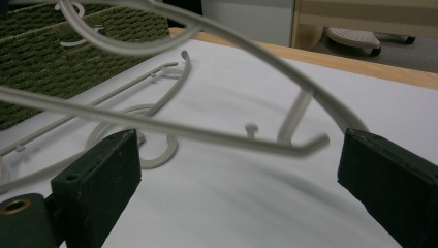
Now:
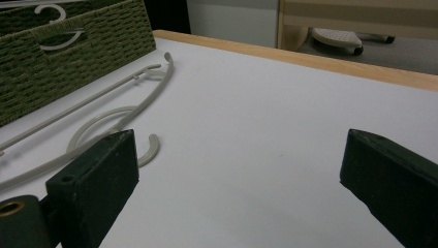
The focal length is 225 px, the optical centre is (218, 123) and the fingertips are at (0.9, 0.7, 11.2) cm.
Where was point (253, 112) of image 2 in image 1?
[272, 112]
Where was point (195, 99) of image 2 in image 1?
[213, 99]
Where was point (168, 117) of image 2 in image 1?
[186, 116]
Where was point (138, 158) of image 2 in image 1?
[155, 158]
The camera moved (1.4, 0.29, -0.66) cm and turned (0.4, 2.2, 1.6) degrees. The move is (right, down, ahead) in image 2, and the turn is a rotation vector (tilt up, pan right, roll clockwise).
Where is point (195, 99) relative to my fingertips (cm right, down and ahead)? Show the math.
Match in image 1: (213, 99)
Lens distortion: small
Corrected for the turn = (213, 99) rotated by (-0.4, -2.2, -1.6) degrees = (204, 101)
Shift in x = 204 - 195 = 9 px, too small to triangulate
Estimated depth ~ 37.0 cm
Right of the camera = (x - centre x) * depth / focal length = (195 - 218) * 37.0 / 225 = -3.8 cm
Down from the camera = (y - centre y) * depth / focal length = (99 - 123) * 37.0 / 225 = -3.9 cm
From the fingertips = (right, down, depth) - fingertips = (-3.8, -3.9, 37.0) - (0.9, 0.7, 11.2) = (-4.7, -4.6, 25.8) cm
Is that point where the fingertips would close? no
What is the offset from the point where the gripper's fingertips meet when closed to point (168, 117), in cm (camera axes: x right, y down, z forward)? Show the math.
Match in image 1: (186, 116)
Lens distortion: small
Corrected for the turn = (186, 116) rotated by (-0.4, -2.2, -1.6) degrees = (177, 119)
Shift in x = 177 - 168 = 9 px, too small to triangulate
Estimated depth ~ 34.2 cm
Right of the camera = (x - centre x) * depth / focal length = (168 - 218) * 34.2 / 225 = -7.6 cm
Down from the camera = (y - centre y) * depth / focal length = (117 - 123) * 34.2 / 225 = -0.9 cm
From the fingertips = (right, down, depth) - fingertips = (-7.6, -0.9, 34.2) - (0.9, 0.7, 11.2) = (-8.5, -1.6, 23.0) cm
Is that point where the fingertips would close? no
